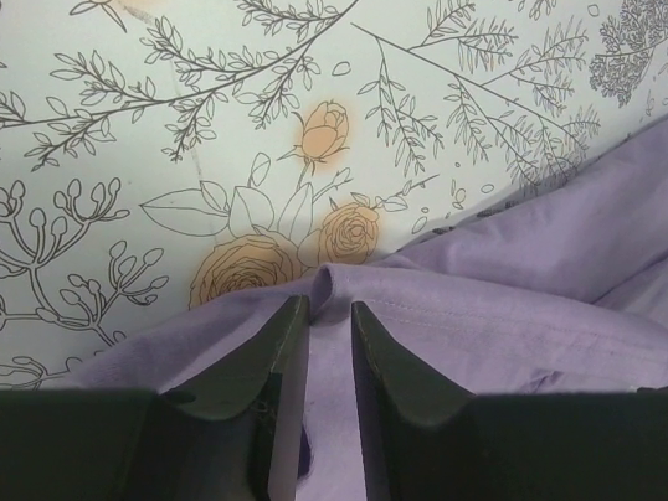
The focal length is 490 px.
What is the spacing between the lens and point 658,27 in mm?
242

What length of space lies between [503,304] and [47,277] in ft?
0.490

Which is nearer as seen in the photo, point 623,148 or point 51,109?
point 51,109

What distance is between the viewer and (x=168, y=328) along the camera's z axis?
0.139 metres

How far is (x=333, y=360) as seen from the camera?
0.564 ft

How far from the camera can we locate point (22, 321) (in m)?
0.124

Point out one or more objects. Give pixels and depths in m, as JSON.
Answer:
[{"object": "shirt", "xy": [514, 323], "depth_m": 0.186}]

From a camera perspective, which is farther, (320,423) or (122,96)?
(320,423)

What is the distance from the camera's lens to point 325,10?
0.141 m

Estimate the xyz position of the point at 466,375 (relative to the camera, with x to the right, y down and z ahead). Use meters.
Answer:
(0.060, 0.057, 0.222)

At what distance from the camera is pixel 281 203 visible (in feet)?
0.508

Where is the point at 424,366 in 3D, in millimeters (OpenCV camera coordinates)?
(17, 22, 92)

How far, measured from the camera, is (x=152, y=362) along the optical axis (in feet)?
0.440

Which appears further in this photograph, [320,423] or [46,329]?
[320,423]

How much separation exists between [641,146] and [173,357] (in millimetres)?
252

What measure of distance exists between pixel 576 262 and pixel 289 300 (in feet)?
0.586

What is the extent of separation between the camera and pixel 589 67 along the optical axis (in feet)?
0.723

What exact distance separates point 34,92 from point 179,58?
0.035 meters
